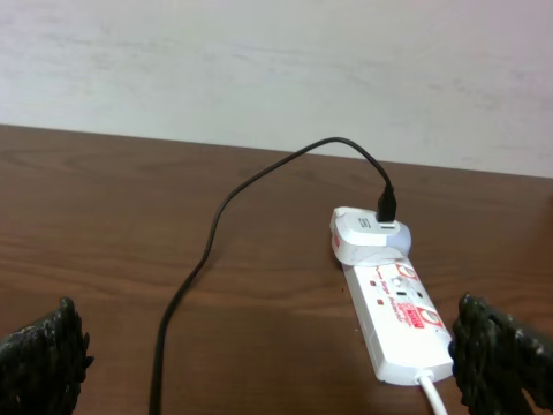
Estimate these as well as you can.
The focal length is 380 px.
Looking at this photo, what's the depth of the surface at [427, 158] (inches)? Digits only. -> 25.8
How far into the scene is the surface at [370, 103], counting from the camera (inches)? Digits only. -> 23.6
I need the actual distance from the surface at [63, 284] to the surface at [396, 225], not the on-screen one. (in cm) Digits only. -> 31.0
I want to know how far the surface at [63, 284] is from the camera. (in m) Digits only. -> 0.325
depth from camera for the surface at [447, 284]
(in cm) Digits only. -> 39.2
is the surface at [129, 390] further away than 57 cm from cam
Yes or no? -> No
